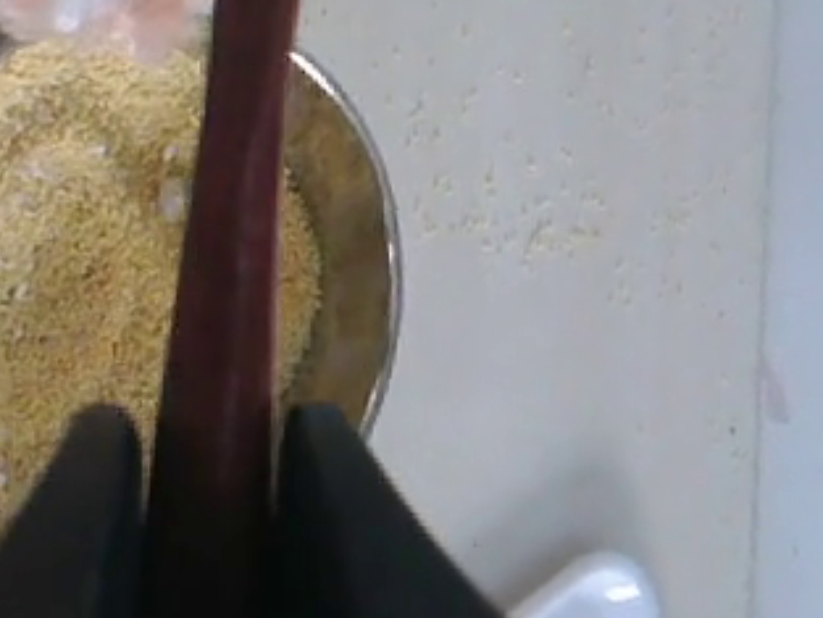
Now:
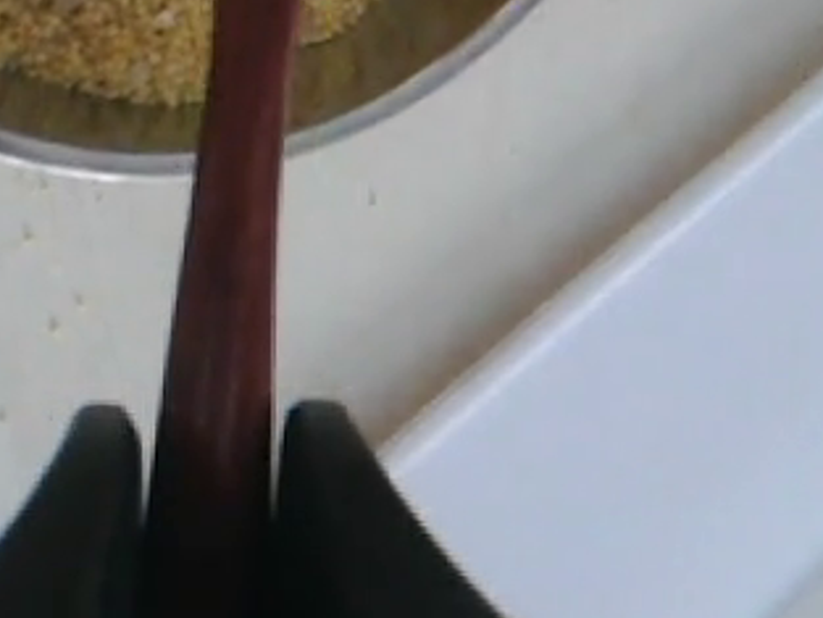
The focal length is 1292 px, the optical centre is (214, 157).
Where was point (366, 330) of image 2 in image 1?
out of view
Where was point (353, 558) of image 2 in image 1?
on the gripper
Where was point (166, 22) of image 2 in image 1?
hidden
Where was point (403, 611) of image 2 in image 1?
on the gripper
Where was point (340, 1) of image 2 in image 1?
hidden
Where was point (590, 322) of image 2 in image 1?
out of view
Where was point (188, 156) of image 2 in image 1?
out of view
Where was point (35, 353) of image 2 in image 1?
out of view
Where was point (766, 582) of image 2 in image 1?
out of view
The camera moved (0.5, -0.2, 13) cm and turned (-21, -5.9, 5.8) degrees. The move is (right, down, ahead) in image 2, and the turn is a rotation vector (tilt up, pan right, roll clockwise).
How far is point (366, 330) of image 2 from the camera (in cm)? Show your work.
Match in image 1: out of view, so can't triangulate
Estimated depth ≈ 26.6 cm
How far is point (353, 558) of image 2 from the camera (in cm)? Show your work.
Match in image 1: it moves with the camera, so can't triangulate
Estimated depth ≈ 8.9 cm
